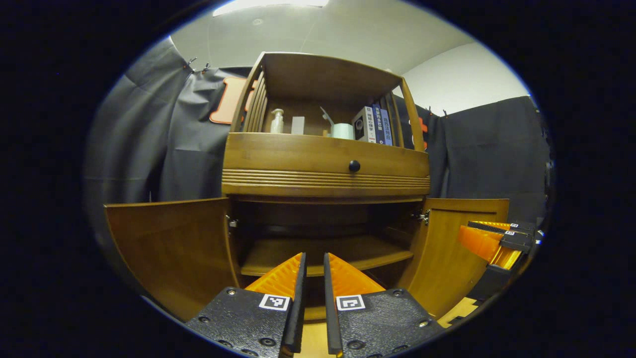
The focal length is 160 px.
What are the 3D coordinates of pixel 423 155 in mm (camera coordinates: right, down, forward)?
(308, -83, 384)

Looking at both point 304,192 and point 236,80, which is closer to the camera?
point 304,192

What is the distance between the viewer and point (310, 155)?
0.320 metres

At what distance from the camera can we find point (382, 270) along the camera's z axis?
20.80 inches

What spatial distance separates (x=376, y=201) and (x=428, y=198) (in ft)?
0.540

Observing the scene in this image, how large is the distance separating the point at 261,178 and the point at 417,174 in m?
0.391

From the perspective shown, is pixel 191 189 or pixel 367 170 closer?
pixel 367 170

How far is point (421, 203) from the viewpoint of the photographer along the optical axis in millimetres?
385

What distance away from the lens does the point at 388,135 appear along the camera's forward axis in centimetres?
60.0

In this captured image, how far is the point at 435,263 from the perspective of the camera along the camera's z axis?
11.21 inches

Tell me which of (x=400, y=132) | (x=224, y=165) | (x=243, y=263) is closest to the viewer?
(x=224, y=165)

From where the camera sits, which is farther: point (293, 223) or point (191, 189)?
point (293, 223)

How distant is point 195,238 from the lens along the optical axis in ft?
0.540

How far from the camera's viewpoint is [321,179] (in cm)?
32.4

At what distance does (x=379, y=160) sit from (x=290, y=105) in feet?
1.908

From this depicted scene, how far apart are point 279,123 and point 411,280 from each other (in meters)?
0.777

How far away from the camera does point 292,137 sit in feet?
1.027

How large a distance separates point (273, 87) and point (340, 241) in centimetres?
81.8

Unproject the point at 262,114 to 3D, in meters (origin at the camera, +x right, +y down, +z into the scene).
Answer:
(-0.259, -0.358, 0.658)

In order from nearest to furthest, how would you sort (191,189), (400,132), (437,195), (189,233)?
(189,233) → (191,189) → (400,132) → (437,195)

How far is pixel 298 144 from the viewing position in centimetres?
31.5

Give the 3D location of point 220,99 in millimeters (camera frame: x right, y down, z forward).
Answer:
(-485, -461, 586)

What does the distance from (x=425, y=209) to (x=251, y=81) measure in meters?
0.670
